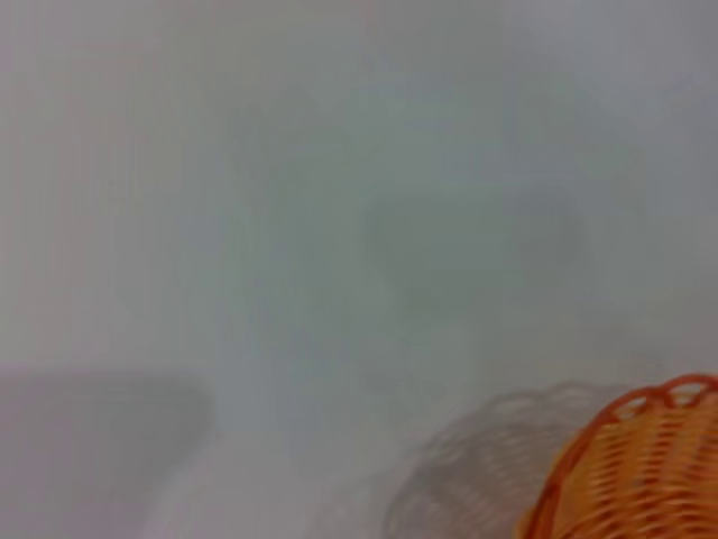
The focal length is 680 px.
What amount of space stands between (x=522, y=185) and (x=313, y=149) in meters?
0.099

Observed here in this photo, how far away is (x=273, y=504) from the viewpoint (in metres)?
0.222

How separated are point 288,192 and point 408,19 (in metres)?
0.124

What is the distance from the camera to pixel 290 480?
0.227 meters

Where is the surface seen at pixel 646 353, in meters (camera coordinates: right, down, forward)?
(0.127, 0.035, 0.298)

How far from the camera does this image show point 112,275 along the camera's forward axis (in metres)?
0.237

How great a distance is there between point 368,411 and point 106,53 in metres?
0.175

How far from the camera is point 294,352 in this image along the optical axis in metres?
0.246

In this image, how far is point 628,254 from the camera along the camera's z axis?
319 mm

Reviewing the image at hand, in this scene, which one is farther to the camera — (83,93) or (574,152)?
(574,152)

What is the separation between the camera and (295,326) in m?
0.251

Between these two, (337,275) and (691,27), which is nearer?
(337,275)

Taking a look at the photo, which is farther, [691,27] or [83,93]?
[691,27]

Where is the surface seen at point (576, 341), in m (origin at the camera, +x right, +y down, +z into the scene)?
(0.094, 0.029, 0.288)

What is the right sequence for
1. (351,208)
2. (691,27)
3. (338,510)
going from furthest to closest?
(691,27)
(351,208)
(338,510)

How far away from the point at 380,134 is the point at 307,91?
1.45 inches

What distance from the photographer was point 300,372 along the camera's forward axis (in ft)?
0.800

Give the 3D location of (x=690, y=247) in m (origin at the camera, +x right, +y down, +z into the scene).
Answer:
(0.164, -0.012, 0.334)

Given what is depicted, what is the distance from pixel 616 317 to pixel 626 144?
10.1cm

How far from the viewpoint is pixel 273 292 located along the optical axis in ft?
0.832

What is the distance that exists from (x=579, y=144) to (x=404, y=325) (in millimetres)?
144

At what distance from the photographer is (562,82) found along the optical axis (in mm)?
354

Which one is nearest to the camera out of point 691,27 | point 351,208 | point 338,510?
point 338,510
